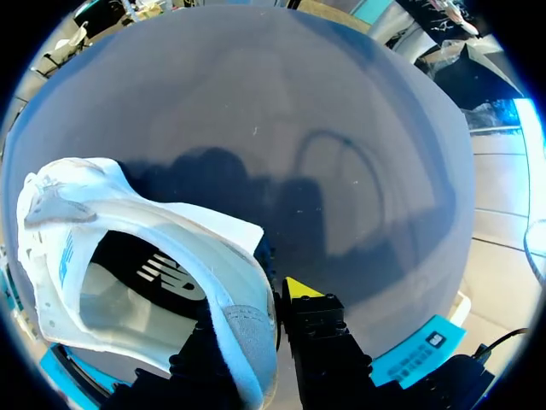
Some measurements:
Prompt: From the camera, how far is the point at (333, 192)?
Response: 17.4 cm.

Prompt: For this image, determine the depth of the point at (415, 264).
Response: 22.1 cm.

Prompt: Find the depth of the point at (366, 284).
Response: 19.7 cm.

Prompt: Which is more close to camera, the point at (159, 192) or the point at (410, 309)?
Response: The point at (159, 192).

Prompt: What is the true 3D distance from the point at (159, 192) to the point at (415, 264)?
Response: 36.6 cm.

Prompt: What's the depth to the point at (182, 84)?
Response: 13.2 cm.

